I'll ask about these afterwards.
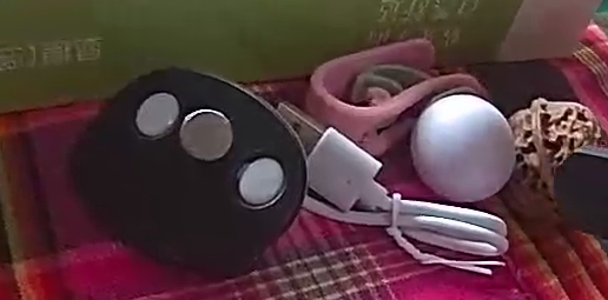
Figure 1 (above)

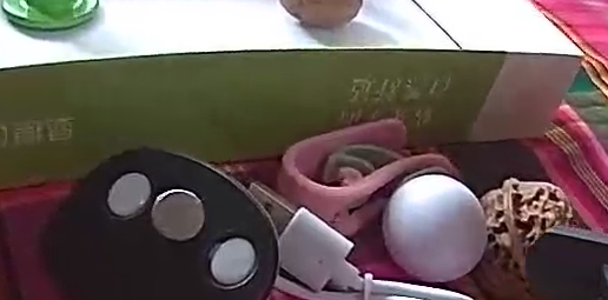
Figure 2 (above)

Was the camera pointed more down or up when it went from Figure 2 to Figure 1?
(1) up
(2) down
2
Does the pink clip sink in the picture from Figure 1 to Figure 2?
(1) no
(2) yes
2
